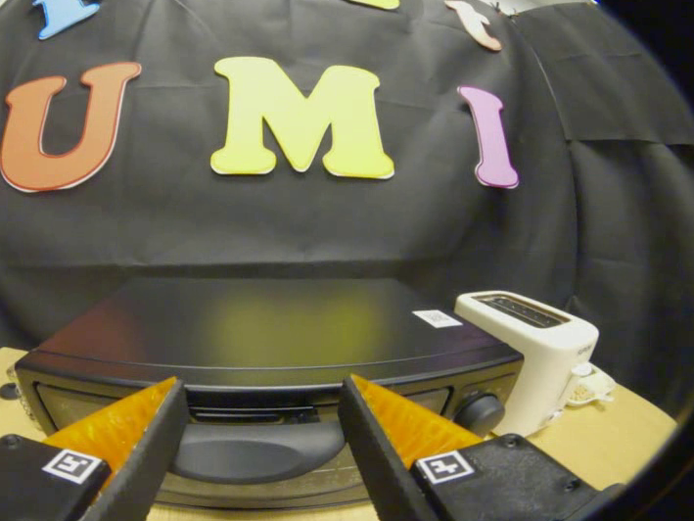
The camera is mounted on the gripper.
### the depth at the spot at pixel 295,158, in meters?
roughly 0.499m

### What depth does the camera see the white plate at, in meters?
not in view

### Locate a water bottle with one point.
no water bottle in view

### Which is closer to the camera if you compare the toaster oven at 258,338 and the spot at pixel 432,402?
the spot at pixel 432,402

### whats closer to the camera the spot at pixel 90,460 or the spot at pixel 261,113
the spot at pixel 90,460

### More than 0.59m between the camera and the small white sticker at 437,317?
no

